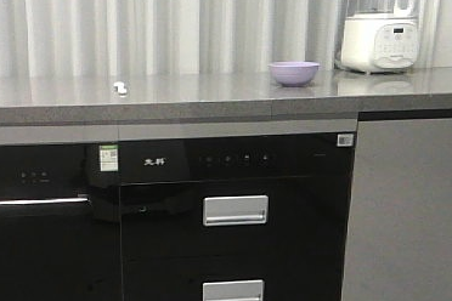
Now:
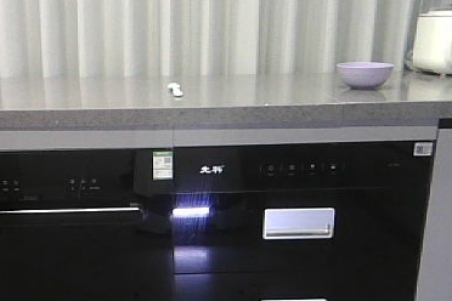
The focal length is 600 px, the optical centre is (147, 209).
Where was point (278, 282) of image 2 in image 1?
[219, 265]
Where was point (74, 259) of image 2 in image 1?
[27, 248]
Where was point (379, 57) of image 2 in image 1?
[313, 56]
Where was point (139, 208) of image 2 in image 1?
[87, 198]
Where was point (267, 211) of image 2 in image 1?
[207, 200]
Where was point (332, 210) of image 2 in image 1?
[266, 197]
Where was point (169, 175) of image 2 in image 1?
[115, 167]
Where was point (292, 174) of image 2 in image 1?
[228, 164]
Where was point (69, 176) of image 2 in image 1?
[21, 170]
